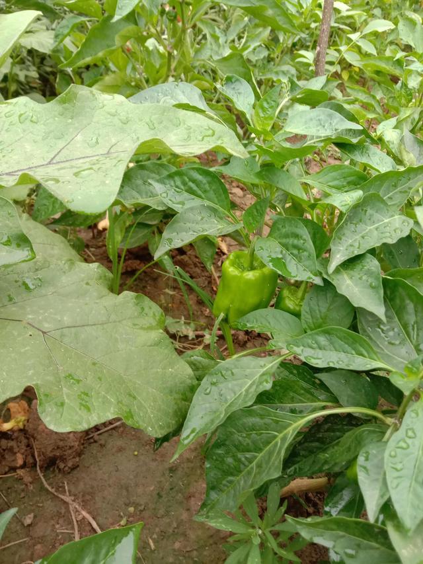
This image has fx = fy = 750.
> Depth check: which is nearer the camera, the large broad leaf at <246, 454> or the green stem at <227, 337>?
large broad leaf
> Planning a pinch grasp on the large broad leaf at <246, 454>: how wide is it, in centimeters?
6.7
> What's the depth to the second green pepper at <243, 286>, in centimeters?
78.5
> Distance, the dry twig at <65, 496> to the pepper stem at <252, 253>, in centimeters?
35.8
